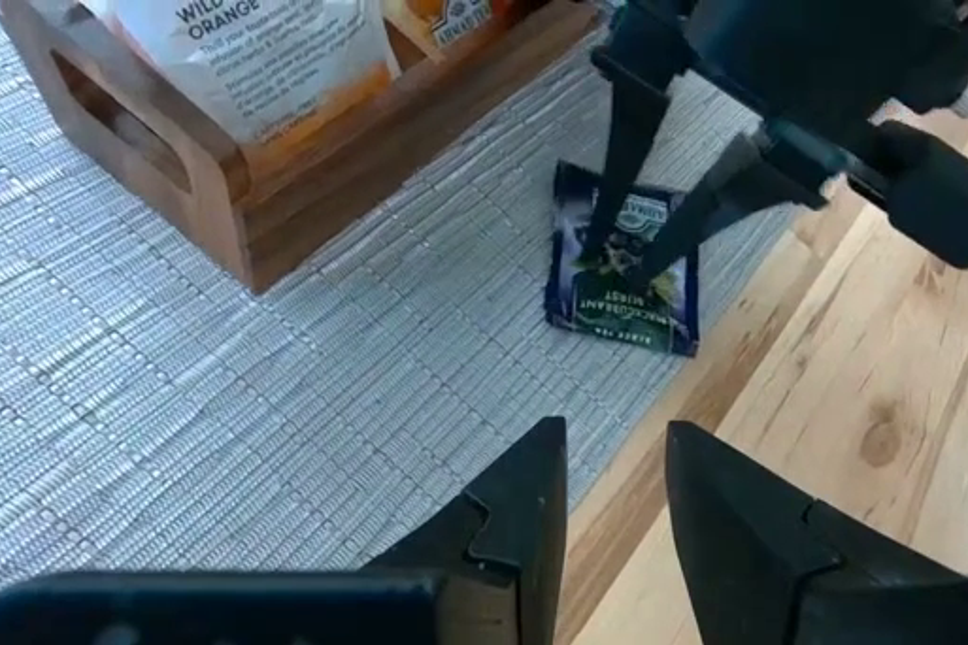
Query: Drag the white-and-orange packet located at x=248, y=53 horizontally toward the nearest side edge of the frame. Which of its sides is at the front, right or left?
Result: left
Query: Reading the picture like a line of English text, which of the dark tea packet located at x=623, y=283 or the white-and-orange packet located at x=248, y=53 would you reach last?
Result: the dark tea packet
